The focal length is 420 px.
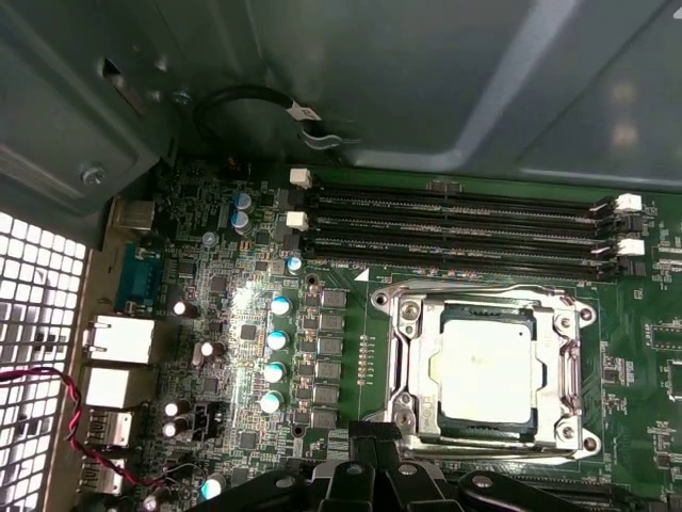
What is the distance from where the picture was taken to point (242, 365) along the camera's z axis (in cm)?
18.7

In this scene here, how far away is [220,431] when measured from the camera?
0.598 feet

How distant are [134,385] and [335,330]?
0.084m

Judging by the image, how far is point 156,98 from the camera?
145 millimetres

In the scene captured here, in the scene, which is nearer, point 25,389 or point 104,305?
point 25,389

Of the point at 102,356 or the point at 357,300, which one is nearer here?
the point at 102,356

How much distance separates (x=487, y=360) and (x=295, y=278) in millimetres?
92

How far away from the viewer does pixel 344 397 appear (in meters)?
0.185

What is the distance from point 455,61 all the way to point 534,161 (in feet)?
0.252

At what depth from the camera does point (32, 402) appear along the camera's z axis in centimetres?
13.7

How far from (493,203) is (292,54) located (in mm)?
116

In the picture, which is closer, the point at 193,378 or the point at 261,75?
the point at 261,75

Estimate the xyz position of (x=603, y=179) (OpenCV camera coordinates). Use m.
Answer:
(0.125, -0.039, 0.199)

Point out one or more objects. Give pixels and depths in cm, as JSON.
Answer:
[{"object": "cover", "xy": [410, 352], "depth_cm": 18.4}, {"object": "cpu", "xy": [485, 368], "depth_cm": 18.0}]

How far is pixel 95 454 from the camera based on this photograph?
5.48 inches

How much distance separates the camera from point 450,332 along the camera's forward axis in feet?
0.602

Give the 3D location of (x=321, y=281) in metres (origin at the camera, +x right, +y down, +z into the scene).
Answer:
(-0.009, 0.009, 0.195)

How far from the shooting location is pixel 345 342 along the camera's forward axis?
0.190m
